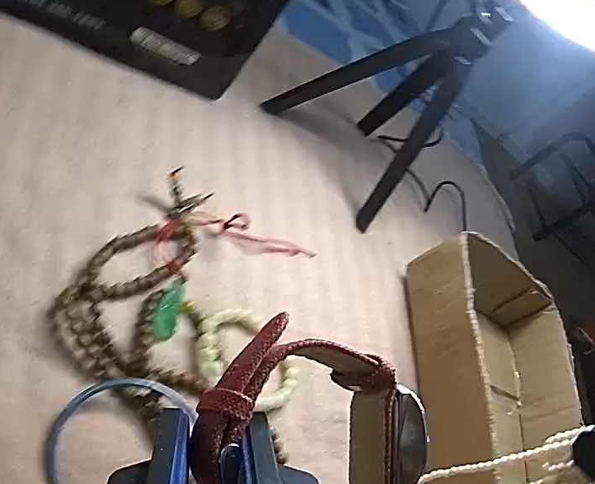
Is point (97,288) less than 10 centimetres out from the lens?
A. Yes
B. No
B

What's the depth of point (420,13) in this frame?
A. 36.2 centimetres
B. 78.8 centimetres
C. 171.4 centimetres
C

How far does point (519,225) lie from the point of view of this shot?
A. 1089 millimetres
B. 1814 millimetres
B

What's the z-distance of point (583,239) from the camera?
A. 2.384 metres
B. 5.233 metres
A

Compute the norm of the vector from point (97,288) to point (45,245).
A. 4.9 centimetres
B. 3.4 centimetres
B

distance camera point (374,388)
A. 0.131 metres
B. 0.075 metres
A

